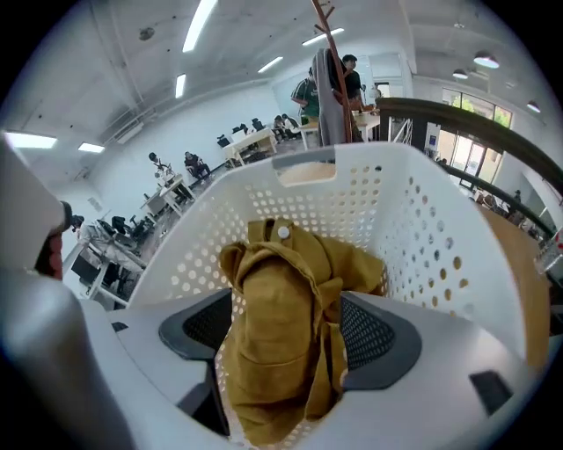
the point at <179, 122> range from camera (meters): 3.04
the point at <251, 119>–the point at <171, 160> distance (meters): 3.29
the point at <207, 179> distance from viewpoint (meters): 4.15
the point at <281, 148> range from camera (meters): 3.70
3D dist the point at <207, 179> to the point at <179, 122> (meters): 2.26
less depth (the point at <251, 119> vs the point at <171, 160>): point at <171, 160>
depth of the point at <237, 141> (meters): 3.08
